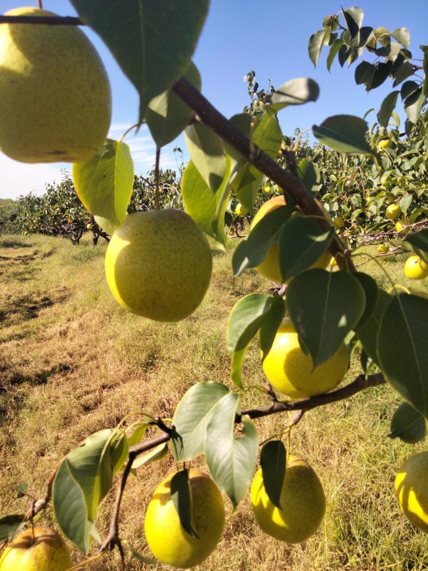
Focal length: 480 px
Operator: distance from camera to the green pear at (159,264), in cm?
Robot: The green pear at (159,264) sits about 35.8 centimeters away.
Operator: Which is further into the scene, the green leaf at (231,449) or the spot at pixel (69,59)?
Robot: The green leaf at (231,449), I'd say.
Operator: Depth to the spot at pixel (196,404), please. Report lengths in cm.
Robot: The depth is 45.6 centimeters.
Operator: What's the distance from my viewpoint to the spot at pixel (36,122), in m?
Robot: It's 0.282 meters away.
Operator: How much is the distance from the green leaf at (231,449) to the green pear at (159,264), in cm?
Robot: Best guess: 16.0 centimeters.
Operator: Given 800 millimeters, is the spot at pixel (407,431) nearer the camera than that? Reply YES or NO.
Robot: YES
